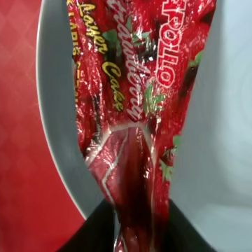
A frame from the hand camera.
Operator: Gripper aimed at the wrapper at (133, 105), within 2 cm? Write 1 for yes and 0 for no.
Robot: 0
